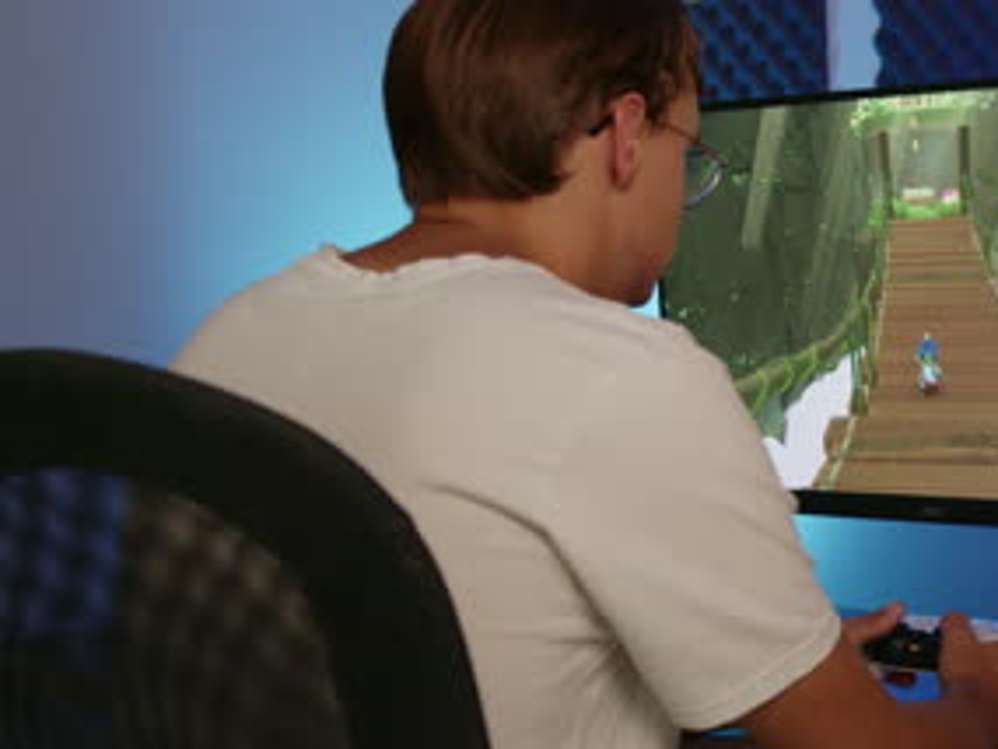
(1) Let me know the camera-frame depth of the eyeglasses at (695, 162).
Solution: ~199cm
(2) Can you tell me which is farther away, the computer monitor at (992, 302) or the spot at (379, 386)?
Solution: the computer monitor at (992, 302)
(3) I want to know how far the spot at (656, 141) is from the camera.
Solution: ~145cm
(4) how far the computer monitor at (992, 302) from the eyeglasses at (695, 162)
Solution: ~28cm
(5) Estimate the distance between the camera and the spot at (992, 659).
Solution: ~166cm
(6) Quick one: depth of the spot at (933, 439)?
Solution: ~189cm
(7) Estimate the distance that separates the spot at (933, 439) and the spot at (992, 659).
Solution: ~27cm
